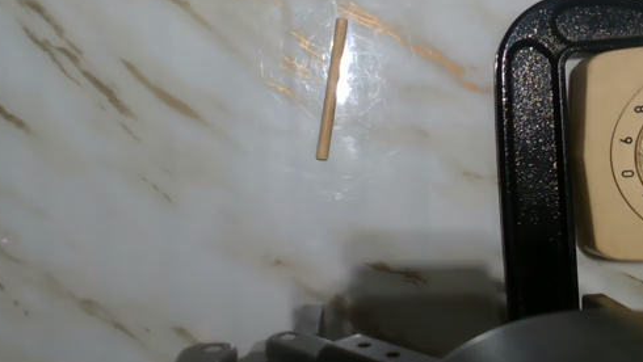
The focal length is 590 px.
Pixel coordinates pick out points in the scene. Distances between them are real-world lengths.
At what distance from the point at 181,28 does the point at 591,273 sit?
1.121 feet

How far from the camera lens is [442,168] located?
0.424 m

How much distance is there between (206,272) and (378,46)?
0.670 ft

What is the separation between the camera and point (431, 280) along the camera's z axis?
428 mm

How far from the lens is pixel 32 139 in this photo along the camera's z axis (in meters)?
0.436

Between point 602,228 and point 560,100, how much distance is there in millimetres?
92

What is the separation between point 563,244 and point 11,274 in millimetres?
395

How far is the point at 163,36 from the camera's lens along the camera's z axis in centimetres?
42.8

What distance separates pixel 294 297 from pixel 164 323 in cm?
9.5

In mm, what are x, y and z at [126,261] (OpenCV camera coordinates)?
(-140, 58, 436)

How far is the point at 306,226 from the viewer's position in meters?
0.430

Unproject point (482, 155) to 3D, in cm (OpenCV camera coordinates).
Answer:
(11.5, -1.8, 42.2)

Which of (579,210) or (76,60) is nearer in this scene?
(579,210)

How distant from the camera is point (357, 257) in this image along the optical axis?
429mm

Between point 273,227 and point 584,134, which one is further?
point 273,227

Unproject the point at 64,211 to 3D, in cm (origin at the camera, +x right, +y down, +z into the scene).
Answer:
(-18.4, 2.2, 43.7)

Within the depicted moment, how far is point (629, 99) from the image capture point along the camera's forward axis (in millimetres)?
366

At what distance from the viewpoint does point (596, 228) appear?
0.386 m

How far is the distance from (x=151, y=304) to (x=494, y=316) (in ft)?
0.811

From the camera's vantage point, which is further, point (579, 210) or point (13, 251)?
point (13, 251)

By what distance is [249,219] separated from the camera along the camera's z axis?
1.415ft
